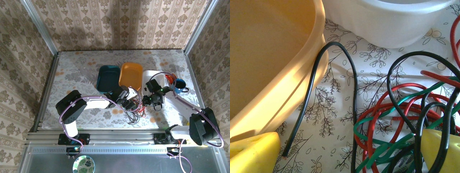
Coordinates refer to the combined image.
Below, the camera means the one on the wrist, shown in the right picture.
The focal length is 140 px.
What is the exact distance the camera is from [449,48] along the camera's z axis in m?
0.140

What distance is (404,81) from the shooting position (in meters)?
0.137

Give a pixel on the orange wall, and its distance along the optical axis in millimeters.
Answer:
(266, 54), 166 millimeters

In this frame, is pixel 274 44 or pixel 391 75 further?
pixel 274 44

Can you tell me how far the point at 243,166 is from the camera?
64 millimetres

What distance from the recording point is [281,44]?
0.167 metres

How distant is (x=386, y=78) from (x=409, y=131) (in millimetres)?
53

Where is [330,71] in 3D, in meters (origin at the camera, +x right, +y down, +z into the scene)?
(-0.017, -0.017, 0.151)

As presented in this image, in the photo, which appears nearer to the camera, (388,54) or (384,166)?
(384,166)

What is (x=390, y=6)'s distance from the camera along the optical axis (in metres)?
0.086

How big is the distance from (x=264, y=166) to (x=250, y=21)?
0.617 ft

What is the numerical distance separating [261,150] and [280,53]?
0.387ft

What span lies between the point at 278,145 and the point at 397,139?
0.313 ft

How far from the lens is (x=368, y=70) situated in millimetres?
146

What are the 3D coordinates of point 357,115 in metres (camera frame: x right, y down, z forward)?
(0.011, 0.027, 0.133)

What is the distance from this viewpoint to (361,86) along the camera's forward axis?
0.141 meters

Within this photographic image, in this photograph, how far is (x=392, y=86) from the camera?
0.450 feet

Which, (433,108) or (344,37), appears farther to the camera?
(344,37)
